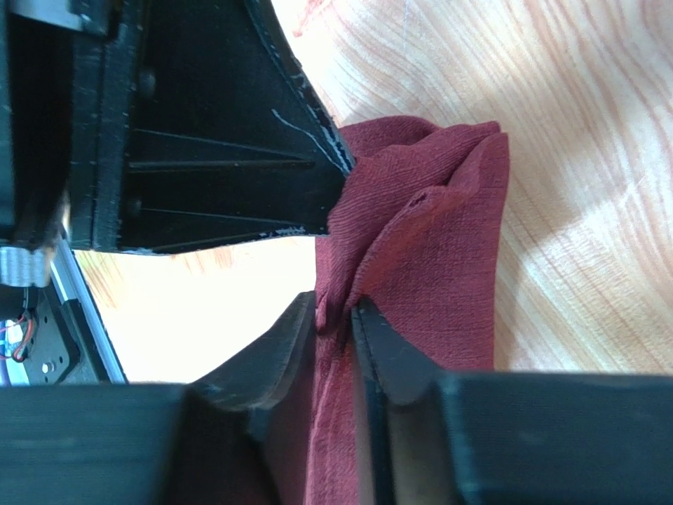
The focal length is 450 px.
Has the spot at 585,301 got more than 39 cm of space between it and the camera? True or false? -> false
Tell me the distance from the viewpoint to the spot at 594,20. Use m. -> The estimated depth of the spot at 594,20 from the camera is 0.153 m.
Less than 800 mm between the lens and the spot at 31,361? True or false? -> true
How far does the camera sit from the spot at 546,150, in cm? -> In this image, the depth of the spot at 546,150 is roughly 16.5 cm.
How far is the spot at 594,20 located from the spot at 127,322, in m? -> The real-world distance between the spot at 594,20 and the spot at 127,322 is approximately 0.335 m.
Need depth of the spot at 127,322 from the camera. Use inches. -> The distance between the lens and the spot at 127,322 is 13.3 in.
